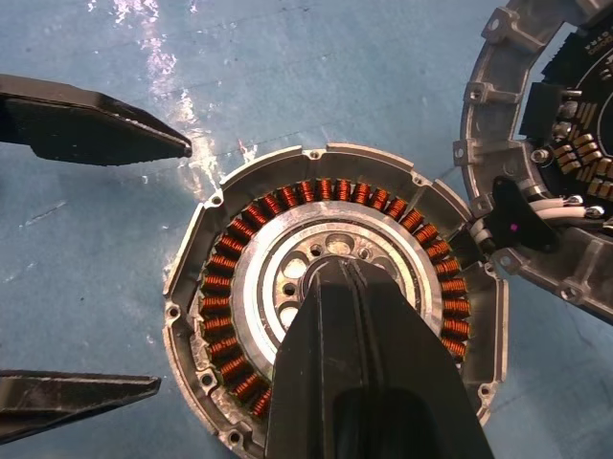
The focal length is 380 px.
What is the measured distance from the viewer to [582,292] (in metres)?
0.089

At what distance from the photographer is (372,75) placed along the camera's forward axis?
17.8cm

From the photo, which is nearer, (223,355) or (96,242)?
(223,355)

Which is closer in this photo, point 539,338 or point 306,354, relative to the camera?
point 306,354

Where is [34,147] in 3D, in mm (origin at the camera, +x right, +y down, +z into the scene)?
(-86, -27, 120)

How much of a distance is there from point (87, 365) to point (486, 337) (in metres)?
0.120

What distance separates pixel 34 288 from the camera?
126 millimetres

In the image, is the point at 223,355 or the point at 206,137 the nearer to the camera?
the point at 223,355

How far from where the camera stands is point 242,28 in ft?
0.605

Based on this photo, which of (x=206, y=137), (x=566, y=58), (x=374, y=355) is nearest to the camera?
(x=374, y=355)

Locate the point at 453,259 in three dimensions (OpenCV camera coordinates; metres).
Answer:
(0.046, 0.009, 0.115)

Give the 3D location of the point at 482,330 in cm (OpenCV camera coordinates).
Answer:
(5.0, 2.8, 10.4)

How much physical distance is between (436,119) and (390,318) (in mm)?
129

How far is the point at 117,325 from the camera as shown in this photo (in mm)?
124

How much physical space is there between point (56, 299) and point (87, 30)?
13.0cm

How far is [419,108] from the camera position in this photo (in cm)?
17.1

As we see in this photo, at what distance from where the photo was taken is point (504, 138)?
0.103 metres

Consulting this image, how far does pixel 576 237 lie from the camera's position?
0.298 ft

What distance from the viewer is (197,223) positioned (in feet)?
0.348

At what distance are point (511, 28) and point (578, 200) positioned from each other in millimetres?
47

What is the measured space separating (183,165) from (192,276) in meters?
0.061

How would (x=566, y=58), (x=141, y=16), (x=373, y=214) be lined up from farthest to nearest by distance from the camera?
(x=141, y=16) → (x=373, y=214) → (x=566, y=58)

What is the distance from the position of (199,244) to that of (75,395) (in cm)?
4.6
